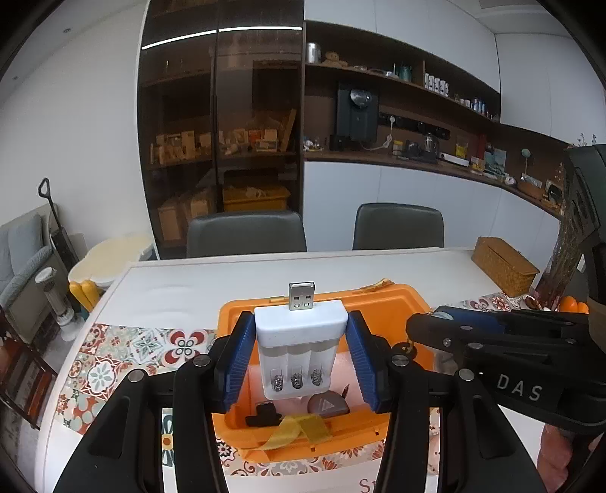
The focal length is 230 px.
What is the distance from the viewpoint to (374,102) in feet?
3.878

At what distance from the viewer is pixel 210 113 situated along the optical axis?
93.9 cm

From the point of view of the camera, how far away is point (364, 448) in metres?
0.244

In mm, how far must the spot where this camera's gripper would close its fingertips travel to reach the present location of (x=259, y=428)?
125

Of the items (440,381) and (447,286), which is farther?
(447,286)

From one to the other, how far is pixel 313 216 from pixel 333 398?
37.04 inches

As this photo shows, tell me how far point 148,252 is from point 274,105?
118.9cm

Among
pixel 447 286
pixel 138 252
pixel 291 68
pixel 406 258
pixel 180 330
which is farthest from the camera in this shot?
pixel 138 252

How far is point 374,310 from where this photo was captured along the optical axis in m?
0.344

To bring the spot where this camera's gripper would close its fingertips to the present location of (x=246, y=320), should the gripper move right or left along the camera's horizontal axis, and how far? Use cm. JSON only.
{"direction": "left", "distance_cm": 2.6}

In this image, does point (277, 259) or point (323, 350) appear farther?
point (277, 259)

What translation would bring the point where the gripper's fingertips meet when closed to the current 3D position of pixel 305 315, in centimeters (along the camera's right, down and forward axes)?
(0.3, -0.7, -1.8)

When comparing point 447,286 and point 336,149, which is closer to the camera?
point 447,286

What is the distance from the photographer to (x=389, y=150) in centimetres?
139.1

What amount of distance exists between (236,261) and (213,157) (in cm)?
65.5

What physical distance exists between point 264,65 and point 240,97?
253mm

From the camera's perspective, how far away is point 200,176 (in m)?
1.199

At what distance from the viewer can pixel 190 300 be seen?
514 millimetres

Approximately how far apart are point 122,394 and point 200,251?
0.689 m

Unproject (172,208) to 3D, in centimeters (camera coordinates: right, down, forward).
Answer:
(-72.0, -28.1, 115.5)

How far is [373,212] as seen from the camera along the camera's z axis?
753mm

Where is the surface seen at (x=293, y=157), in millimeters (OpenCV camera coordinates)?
(-36, -511, 1109)

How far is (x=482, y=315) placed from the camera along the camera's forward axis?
11.7cm

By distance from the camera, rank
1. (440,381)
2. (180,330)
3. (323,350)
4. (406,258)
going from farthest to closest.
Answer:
(406,258)
(180,330)
(323,350)
(440,381)

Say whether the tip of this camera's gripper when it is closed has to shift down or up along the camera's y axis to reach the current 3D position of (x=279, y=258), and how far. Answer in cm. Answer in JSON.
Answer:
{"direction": "up", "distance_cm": 3.4}

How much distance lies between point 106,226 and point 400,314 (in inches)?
76.55

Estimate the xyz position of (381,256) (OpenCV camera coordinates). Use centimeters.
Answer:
(26.3, -0.6, 72.4)
